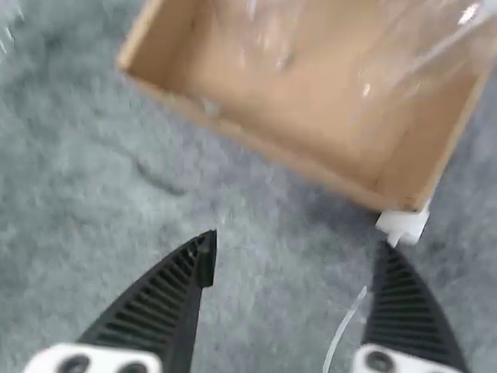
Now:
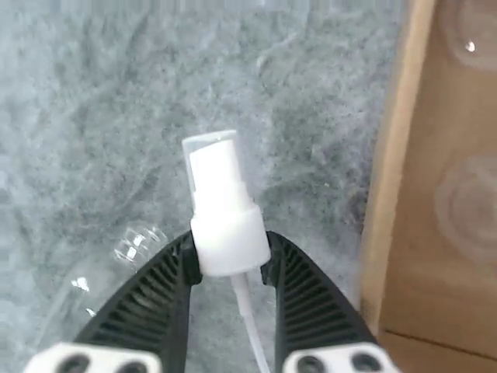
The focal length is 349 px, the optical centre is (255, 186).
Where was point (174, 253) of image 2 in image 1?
on the gripper
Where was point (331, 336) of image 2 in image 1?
on the gripper
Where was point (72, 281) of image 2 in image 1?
out of view
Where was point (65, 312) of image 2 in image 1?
out of view
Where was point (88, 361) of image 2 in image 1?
on the gripper
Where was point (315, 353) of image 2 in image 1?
on the gripper
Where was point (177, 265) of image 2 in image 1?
on the gripper
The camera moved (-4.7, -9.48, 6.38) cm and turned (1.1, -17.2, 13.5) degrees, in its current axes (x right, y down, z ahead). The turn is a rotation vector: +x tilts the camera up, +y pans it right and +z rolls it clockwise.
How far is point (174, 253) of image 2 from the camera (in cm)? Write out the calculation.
Match in image 1: it moves with the camera, so can't triangulate
Depth by eye ≈ 11.2 cm
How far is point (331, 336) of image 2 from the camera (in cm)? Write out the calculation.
Match in image 1: it moves with the camera, so can't triangulate
Depth by eye ≈ 8.3 cm
